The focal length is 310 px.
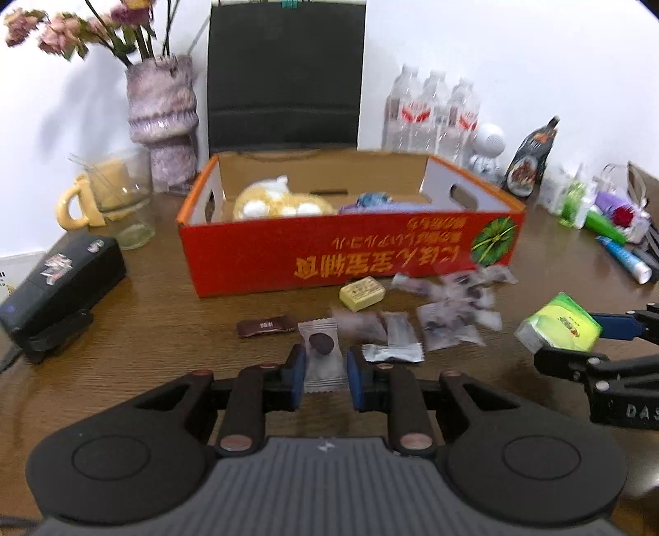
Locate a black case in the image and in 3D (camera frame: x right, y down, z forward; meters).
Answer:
(62,285), at (-0.223, 0.006, 0.187)

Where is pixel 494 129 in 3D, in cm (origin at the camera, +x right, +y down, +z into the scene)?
(37.2, -32.9, 55.4)

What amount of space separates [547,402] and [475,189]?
27.0cm

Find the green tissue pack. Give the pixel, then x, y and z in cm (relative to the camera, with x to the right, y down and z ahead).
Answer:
(558, 326), at (15.5, 3.3, 16.2)

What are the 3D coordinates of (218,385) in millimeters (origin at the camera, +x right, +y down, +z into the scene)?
(-36, 35, 92)

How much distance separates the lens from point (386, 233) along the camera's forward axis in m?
0.244

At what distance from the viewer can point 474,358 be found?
0.670 ft

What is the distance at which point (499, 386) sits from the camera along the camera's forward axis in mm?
183

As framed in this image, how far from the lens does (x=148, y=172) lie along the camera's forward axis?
0.978 feet

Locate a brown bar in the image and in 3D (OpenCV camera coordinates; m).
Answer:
[266,328], at (-0.045, 0.037, 0.221)

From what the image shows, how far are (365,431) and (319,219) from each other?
5.81 inches

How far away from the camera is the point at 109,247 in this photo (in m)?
0.237

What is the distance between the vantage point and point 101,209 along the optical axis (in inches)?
10.81

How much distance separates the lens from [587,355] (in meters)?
0.121

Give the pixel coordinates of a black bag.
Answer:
(284, 78)

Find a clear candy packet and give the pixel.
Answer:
[324, 377]

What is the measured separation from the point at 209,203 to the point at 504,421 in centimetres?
32.1

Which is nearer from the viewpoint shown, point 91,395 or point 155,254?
point 91,395

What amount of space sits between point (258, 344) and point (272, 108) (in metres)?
0.393

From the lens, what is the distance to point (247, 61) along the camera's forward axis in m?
0.384

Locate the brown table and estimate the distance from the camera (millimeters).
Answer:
[165, 330], 215 millimeters

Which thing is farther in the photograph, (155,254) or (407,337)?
(155,254)

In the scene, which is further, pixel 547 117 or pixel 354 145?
pixel 547 117
